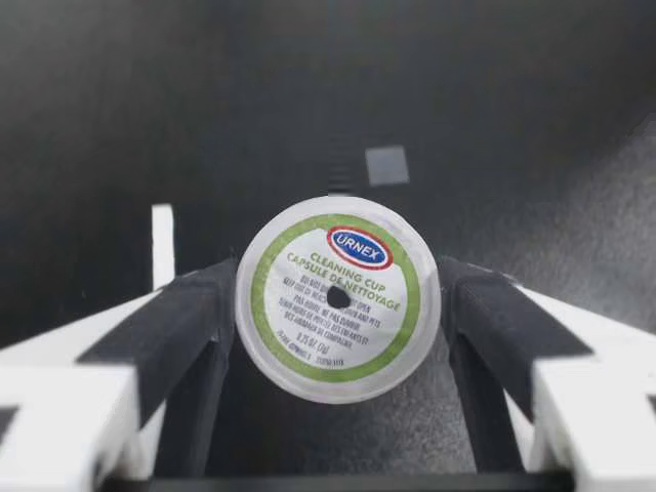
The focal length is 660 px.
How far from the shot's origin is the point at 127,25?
319 mm

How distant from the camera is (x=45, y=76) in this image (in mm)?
308

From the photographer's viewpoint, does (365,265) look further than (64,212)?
No

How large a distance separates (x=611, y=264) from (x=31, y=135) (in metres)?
0.27

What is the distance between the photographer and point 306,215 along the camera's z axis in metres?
0.13

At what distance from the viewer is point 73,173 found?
0.29 metres

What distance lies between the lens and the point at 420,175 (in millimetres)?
299

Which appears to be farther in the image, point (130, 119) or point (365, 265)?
point (130, 119)

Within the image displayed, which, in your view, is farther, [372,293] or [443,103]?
[443,103]

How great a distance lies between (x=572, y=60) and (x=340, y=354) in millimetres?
254

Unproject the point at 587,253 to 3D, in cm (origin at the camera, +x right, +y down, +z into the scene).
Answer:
(10.6, 0.5, 29.0)

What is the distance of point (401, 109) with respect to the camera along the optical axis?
310 mm

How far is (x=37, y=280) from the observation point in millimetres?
277

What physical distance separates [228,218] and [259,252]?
0.536 feet

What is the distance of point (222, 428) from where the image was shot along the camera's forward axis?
10.25 inches

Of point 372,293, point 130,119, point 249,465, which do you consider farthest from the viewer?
point 130,119

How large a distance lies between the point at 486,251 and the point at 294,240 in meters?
0.17

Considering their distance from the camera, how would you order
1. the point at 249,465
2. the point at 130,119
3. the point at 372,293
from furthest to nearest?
1. the point at 130,119
2. the point at 249,465
3. the point at 372,293

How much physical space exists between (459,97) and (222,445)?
0.624ft

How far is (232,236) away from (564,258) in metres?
0.15

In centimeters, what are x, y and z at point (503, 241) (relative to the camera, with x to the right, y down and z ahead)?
(6.9, -0.1, 29.0)

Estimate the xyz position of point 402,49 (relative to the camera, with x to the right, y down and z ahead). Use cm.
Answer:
(2.6, -9.5, 32.1)

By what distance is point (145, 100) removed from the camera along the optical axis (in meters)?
0.31
